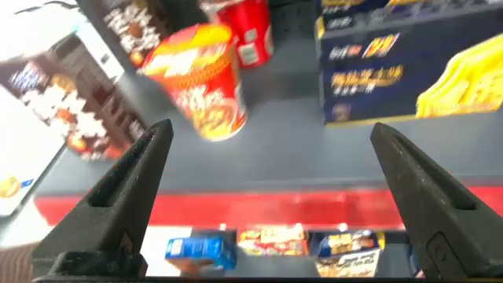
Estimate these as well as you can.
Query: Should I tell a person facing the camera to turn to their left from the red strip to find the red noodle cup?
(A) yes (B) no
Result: (B)
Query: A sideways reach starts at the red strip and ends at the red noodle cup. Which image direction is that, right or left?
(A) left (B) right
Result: (A)
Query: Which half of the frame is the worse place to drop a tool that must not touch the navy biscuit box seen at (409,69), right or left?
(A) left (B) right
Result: (B)
